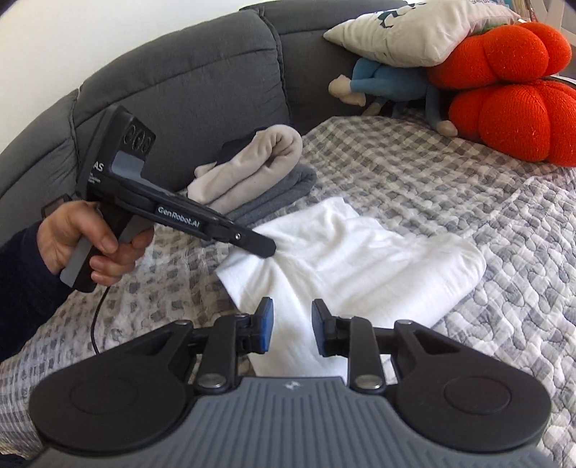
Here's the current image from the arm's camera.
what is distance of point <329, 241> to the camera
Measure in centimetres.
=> Its depth is about 24.1 cm.
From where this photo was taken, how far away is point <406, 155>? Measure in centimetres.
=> 41.0 cm or so.
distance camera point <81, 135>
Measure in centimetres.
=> Around 51.6 cm.
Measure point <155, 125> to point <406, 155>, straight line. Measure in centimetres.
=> 52.0 cm
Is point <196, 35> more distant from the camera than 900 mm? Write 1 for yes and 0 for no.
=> 0
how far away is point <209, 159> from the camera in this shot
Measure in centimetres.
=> Looks like 55.1 cm.
